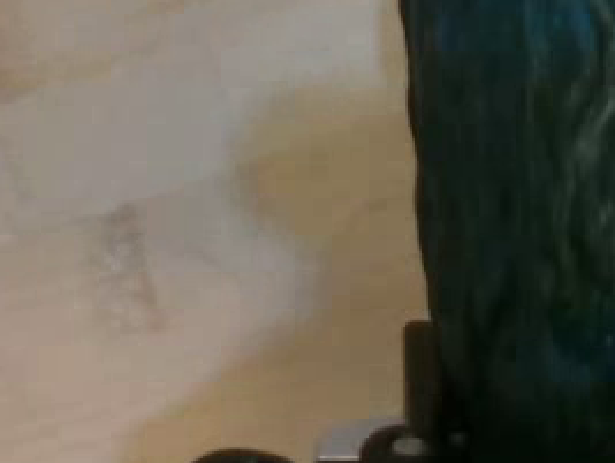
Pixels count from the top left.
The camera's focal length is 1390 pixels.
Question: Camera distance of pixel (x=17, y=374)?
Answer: I'd say 244 mm.

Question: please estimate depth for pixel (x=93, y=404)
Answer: It's roughly 242 mm from the lens.

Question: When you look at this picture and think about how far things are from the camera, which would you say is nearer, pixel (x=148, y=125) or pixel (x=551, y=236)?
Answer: That would be pixel (x=551, y=236).

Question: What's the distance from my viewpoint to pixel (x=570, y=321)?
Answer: Pixel (x=570, y=321) sits about 142 mm away.

